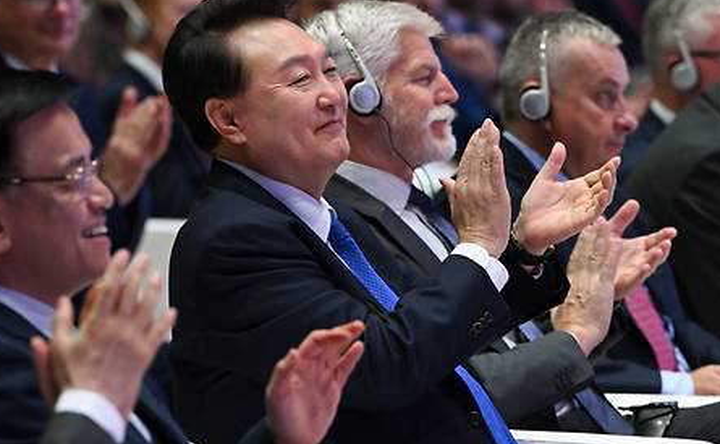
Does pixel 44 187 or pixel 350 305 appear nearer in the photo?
pixel 44 187

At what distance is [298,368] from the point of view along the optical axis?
5064mm

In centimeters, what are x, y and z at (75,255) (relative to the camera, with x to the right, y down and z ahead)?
(-34, 4, 500)

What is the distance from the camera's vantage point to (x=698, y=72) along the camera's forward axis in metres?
10.5

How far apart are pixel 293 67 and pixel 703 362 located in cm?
240

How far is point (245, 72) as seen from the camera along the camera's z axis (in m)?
6.42

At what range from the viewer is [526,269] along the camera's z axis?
260 inches

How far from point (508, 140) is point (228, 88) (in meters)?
1.87

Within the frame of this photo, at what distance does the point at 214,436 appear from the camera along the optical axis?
6.37 metres

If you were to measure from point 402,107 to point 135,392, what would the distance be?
9.24 feet

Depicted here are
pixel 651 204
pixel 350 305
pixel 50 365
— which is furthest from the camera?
pixel 651 204

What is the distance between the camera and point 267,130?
20.8 feet

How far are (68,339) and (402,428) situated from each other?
6.15 feet

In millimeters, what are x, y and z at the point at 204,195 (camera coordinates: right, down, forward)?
(-241, -41, 6416)

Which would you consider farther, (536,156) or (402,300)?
(536,156)

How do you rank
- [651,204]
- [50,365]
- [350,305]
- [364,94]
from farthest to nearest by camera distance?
[651,204] > [364,94] > [350,305] > [50,365]

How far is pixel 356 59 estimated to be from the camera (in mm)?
7330

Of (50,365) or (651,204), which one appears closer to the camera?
(50,365)

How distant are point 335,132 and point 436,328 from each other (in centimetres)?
53

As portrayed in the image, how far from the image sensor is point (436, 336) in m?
5.98

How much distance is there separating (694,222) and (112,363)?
4.57 m

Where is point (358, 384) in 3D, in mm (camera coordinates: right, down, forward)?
(-2, 236, 5998)

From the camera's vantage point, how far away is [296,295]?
6.02 meters
